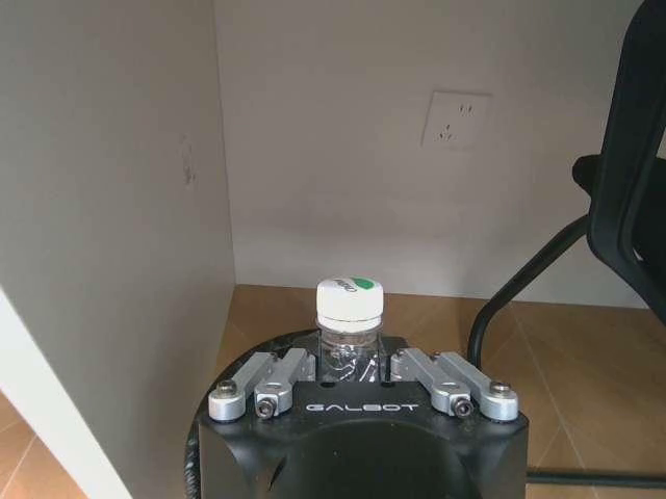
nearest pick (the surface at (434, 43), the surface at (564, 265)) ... surface at (434, 43)
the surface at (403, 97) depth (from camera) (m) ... 0.585
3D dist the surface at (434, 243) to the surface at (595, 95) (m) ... 0.331
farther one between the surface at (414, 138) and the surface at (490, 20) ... surface at (414, 138)
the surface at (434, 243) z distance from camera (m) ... 0.747
